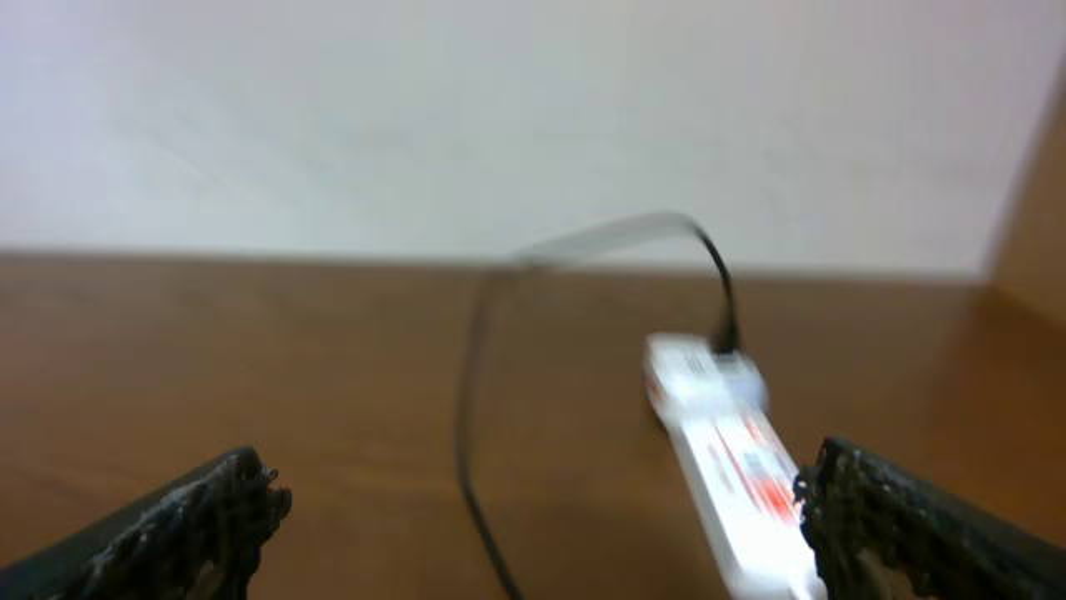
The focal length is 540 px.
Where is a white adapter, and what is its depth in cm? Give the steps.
Pixel: (705, 384)
Edge pixels: (688, 485), (783, 449)
Apparent size = √((783 − 688)² + (485 − 449)²) = 102 px
True size ≈ 6.4 cm
Depth = focal length × true size ÷ apparent size = 540 × 6.4 ÷ 102 = 33.9 cm
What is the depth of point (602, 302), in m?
0.547
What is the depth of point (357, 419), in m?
0.381
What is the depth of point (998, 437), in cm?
38.9
